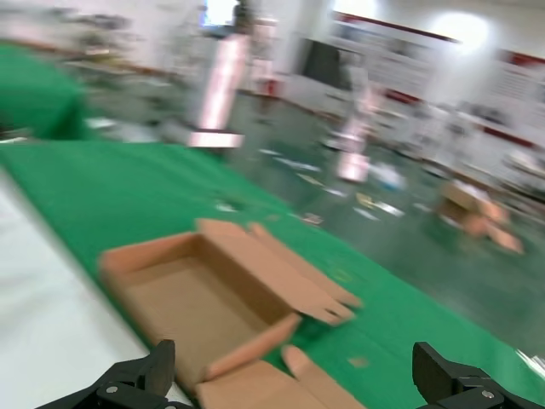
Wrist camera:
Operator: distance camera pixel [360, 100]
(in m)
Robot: about 5.425 metres
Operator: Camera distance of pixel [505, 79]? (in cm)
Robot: about 549.1 centimetres
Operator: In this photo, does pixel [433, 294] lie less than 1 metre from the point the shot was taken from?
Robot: no
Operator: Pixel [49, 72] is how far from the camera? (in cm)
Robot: about 138.7 centimetres
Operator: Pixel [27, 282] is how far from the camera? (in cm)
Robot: about 44.5 centimetres
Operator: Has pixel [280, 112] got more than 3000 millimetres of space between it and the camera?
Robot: yes
